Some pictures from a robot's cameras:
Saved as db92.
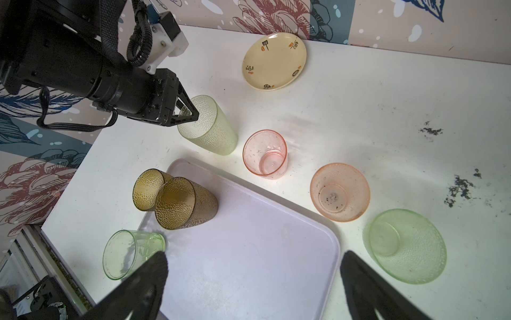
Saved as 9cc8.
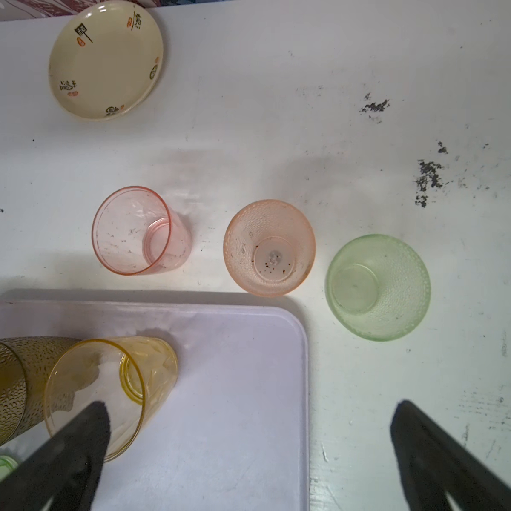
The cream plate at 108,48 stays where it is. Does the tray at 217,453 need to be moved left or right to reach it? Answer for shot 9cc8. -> left
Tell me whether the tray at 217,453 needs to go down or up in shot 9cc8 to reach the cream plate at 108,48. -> up
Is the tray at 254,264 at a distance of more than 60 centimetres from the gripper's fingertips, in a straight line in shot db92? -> no
